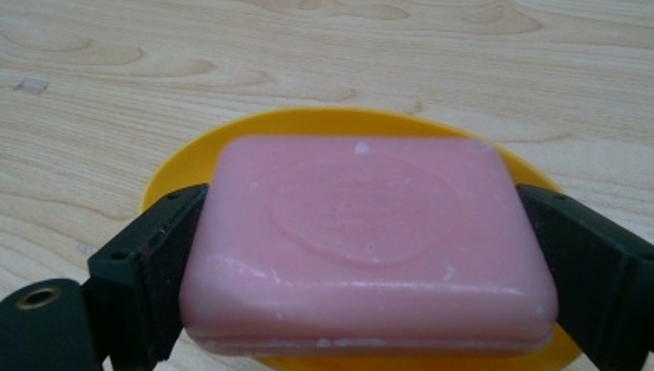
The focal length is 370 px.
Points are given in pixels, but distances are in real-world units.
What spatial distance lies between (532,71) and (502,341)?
15.2 centimetres

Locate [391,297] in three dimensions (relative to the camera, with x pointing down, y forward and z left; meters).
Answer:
(0.020, 0.066, -0.012)

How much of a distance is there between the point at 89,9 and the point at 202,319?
0.862 ft

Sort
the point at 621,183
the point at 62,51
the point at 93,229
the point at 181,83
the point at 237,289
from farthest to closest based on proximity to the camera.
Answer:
the point at 62,51
the point at 181,83
the point at 93,229
the point at 621,183
the point at 237,289

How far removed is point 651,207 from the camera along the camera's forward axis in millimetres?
142

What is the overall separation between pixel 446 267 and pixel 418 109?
120 millimetres

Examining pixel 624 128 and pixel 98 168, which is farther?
pixel 98 168

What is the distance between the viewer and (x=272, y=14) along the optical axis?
8.50 inches

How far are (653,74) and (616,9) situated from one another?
1.66 inches

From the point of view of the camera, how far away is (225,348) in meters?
0.071

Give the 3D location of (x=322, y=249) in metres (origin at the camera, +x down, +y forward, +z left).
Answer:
(0.012, 0.071, 0.001)

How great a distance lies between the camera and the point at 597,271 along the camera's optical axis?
68mm

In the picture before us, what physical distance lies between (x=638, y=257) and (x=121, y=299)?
0.293 ft

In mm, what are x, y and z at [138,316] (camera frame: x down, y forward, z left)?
(23, 64, 33)

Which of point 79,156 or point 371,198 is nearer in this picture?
point 371,198

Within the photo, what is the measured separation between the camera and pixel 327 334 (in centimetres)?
6.6

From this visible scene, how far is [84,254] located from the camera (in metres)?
0.170

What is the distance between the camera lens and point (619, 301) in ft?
0.209

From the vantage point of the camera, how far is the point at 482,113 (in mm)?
169

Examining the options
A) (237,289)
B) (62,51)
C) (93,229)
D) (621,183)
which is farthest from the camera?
(62,51)

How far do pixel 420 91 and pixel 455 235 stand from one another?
12.2 centimetres

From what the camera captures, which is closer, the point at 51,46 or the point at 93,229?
the point at 93,229

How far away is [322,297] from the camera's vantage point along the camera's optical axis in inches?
2.61
